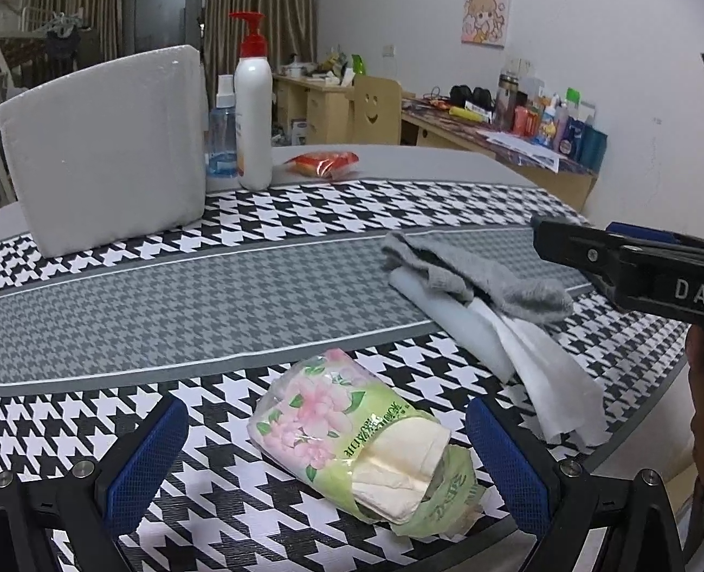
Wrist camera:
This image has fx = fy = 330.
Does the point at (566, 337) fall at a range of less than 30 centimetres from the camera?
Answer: Yes
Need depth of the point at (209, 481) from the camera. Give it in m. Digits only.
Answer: 0.115
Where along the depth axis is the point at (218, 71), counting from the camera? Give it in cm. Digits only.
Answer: 278.3
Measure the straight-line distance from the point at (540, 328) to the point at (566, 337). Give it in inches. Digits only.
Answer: 1.7
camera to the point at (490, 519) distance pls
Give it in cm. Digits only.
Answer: 11.3
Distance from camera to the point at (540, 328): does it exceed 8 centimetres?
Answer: Yes
